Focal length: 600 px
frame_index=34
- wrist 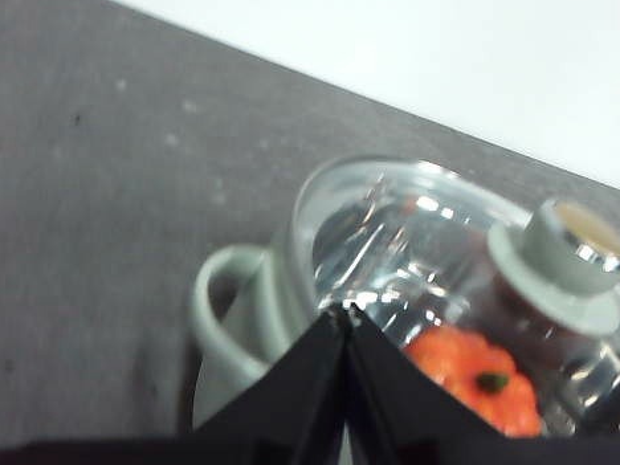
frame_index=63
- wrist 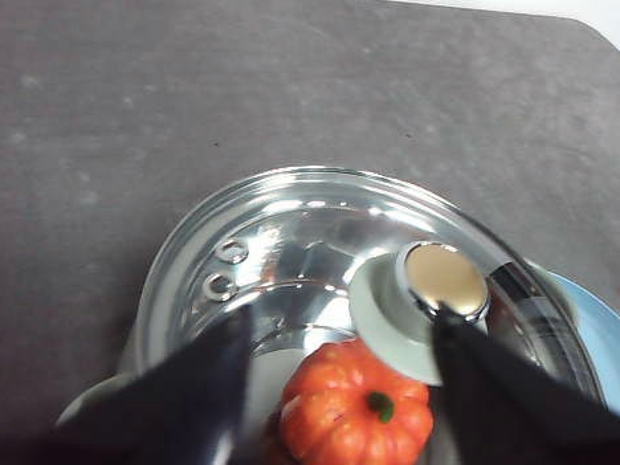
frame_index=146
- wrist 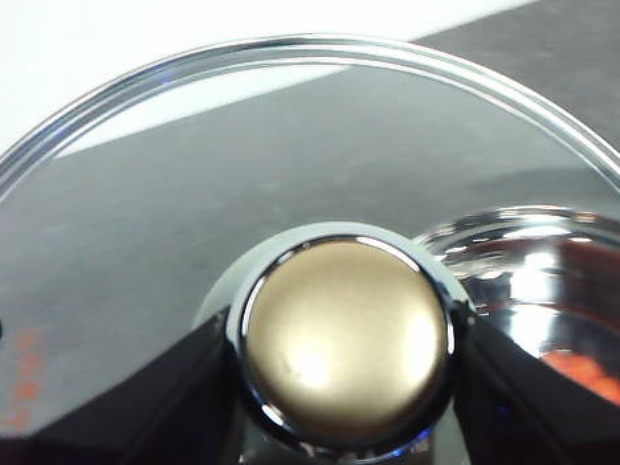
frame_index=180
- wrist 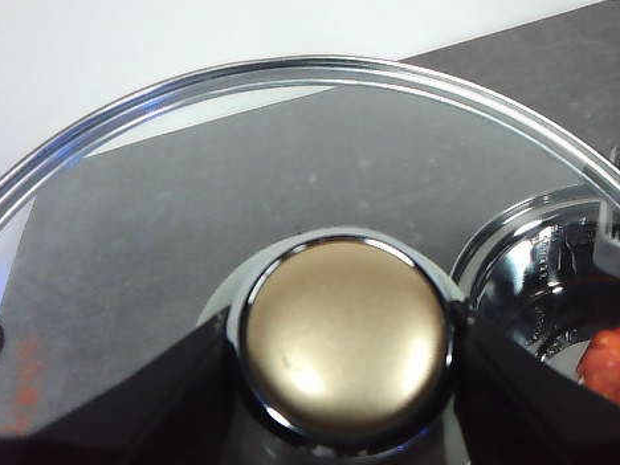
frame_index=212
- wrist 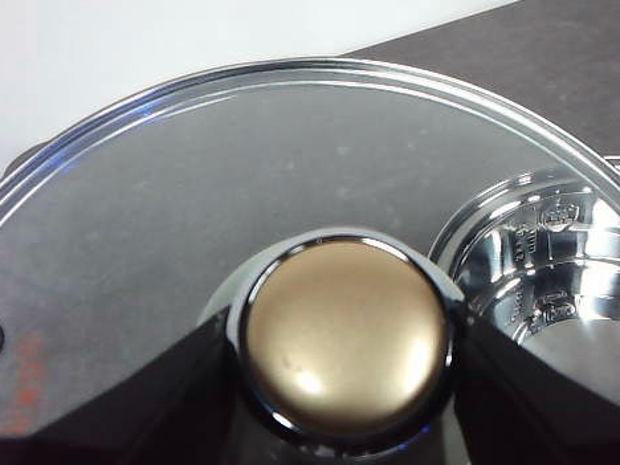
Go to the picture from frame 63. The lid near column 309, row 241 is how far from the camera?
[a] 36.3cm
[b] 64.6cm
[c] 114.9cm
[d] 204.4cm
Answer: [a] 36.3cm
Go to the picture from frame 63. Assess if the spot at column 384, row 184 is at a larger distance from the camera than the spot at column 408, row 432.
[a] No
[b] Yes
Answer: [b] Yes
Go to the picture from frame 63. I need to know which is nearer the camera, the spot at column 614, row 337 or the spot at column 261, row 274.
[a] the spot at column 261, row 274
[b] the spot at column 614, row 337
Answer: [a] the spot at column 261, row 274
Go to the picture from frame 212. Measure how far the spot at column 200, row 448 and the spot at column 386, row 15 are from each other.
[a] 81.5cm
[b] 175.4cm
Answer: [a] 81.5cm
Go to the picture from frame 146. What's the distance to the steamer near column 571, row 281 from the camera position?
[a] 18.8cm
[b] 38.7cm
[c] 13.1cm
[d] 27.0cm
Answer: [b] 38.7cm
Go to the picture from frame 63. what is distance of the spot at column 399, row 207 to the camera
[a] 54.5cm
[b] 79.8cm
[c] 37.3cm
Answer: [c] 37.3cm
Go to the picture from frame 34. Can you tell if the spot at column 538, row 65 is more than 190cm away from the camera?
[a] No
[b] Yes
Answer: [a] No
